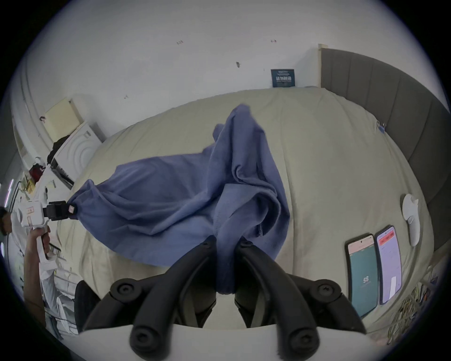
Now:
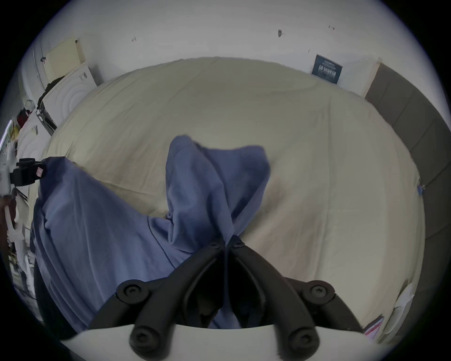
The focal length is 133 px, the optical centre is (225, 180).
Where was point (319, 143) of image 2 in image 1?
[275, 137]
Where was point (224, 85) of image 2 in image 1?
[215, 123]
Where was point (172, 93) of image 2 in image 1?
[185, 136]
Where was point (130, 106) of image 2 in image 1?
[158, 149]
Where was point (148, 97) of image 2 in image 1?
[169, 142]
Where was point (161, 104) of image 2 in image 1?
[182, 144]
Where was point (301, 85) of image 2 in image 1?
[263, 104]
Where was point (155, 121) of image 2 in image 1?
[184, 153]
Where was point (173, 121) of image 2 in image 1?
[195, 151]
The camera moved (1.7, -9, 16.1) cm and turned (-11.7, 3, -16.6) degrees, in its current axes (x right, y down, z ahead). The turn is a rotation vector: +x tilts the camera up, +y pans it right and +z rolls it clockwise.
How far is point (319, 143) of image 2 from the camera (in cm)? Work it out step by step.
Same point in image 1: (275, 137)
Lens distortion: too large to triangulate
Depth by eye: about 16.7 cm
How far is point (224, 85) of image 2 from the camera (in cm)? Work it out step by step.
Same point in image 1: (215, 123)
Lens distortion: too large to triangulate
Depth by eye: about 26.0 cm
